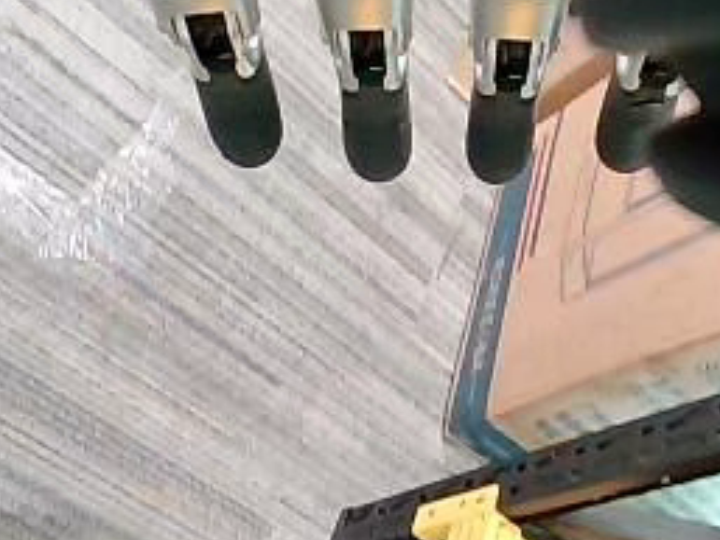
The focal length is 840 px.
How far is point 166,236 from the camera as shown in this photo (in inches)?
29.68

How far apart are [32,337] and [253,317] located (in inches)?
7.41

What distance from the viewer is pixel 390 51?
15.9 centimetres

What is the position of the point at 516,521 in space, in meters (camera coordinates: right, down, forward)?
(0.114, 0.184, 0.592)

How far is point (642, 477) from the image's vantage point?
0.51 metres

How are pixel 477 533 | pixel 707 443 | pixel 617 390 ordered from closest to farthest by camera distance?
pixel 707 443 < pixel 477 533 < pixel 617 390

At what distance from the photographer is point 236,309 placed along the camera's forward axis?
762mm

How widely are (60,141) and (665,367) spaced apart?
543mm

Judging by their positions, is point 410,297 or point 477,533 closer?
point 477,533

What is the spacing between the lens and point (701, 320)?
666mm

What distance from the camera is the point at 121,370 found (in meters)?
0.68

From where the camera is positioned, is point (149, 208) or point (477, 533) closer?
point (477, 533)

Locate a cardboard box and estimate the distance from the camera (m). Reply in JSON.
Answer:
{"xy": [648, 267], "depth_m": 0.758}

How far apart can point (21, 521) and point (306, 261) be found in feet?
1.15

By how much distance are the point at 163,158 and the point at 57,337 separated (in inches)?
8.07

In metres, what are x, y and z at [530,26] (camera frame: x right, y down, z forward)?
(0.028, -0.040, 0.137)

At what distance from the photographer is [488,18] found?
5.46 inches

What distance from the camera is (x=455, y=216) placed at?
1.00 meters
